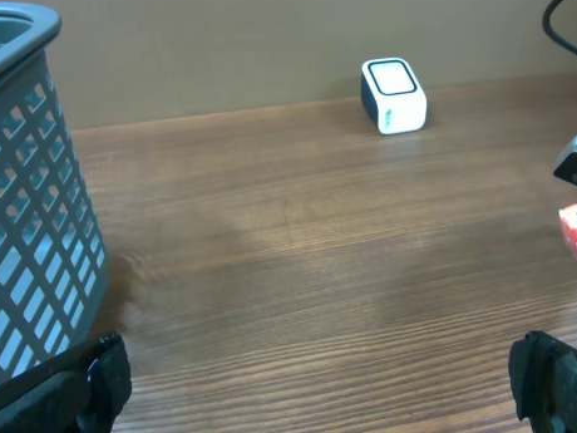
<question>remaining fingertip advance to the basket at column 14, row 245?</question>
<answer>0.166 metres more.</answer>
<question>left/right distance from the fingertips to the basket</question>
<answer>For the basket: 0.214 metres to the left.</answer>
